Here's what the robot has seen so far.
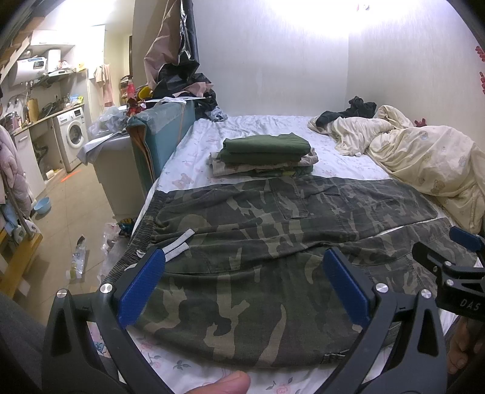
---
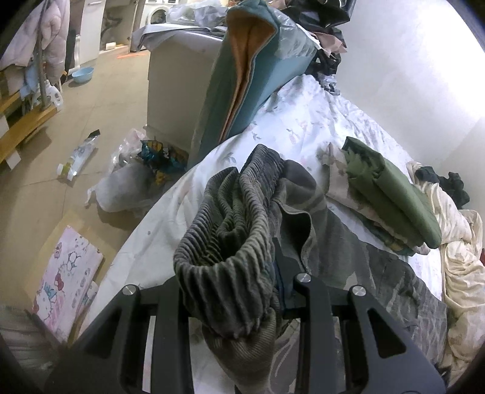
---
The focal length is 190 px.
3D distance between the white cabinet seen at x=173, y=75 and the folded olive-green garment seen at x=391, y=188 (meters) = 0.60
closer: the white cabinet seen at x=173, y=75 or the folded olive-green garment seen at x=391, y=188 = folded olive-green garment
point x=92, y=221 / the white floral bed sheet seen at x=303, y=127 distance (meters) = 0.74
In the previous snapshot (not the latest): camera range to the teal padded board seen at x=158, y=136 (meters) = 0.50
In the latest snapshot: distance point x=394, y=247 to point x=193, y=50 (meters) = 0.68
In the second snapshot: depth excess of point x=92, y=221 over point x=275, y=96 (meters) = 0.10
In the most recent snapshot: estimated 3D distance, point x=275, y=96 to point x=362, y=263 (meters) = 0.41
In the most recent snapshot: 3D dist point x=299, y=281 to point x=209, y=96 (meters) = 0.27
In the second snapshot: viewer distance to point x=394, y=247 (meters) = 0.30
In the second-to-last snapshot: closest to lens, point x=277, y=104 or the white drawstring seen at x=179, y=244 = white drawstring seen at x=179, y=244
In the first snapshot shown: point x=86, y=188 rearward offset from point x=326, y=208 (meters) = 0.90
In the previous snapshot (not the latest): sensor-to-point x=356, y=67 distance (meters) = 1.23
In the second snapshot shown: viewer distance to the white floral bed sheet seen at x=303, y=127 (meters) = 0.37
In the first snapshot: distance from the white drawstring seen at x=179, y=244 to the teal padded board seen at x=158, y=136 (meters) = 0.35
